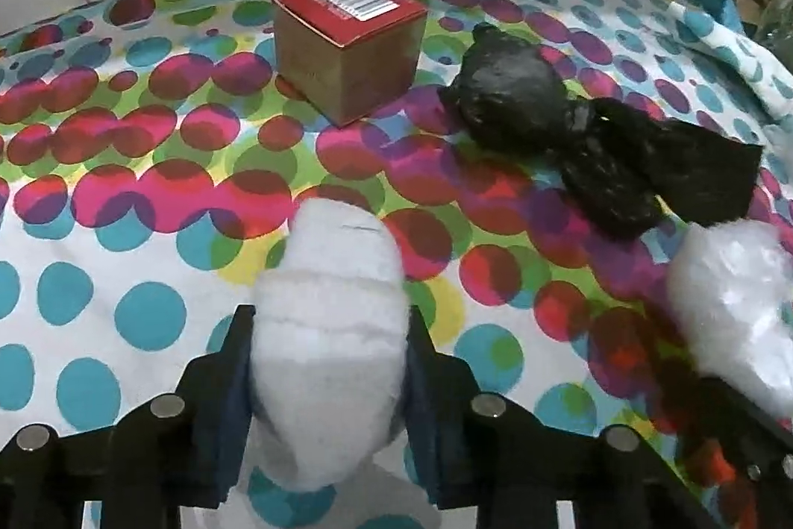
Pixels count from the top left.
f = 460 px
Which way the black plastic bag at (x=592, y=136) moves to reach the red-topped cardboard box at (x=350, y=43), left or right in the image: left.
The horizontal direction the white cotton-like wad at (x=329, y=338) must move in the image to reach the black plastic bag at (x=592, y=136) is right.
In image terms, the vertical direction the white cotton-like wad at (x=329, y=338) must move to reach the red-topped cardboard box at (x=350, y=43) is up.
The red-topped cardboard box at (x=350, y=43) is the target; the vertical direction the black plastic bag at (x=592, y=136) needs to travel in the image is up.
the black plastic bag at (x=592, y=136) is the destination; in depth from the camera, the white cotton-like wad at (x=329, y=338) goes farther
